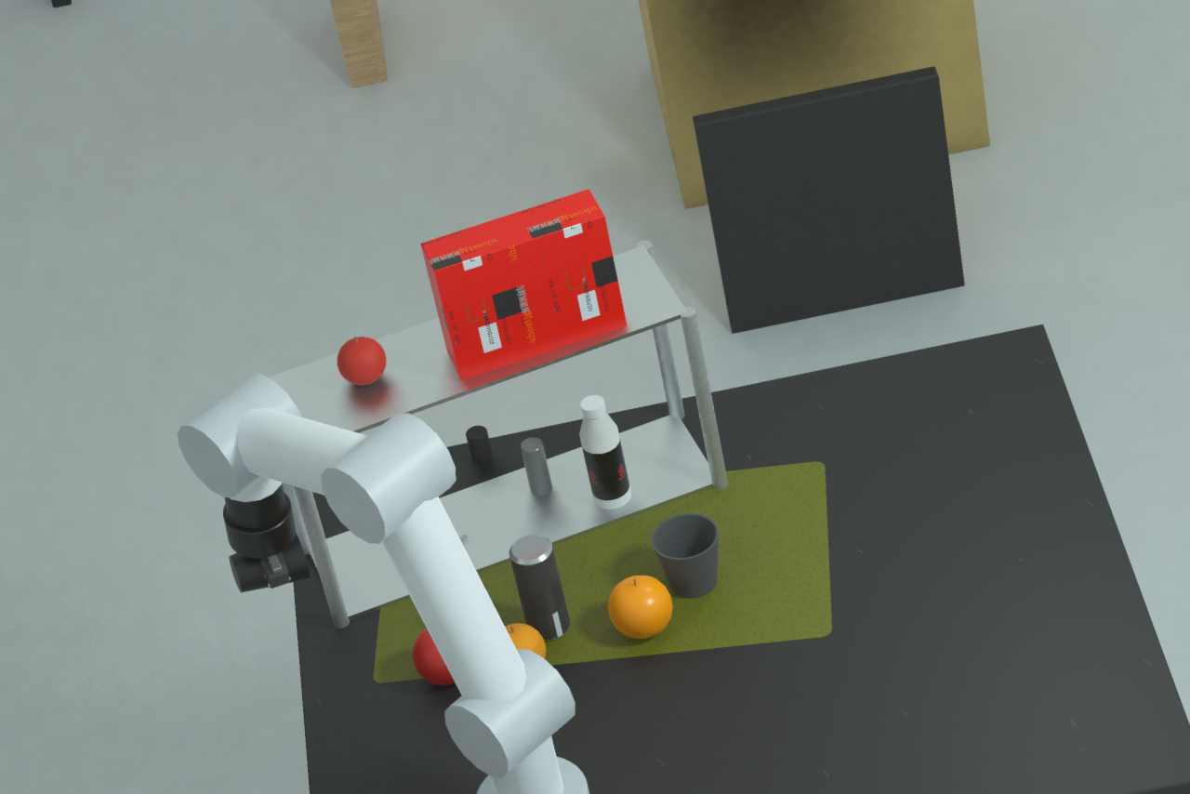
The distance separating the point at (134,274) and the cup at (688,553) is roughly two hundred fifty-five centimetres.
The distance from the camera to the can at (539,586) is four hundred nineteen centimetres.
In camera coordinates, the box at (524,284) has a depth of four hundred sixteen centimetres.
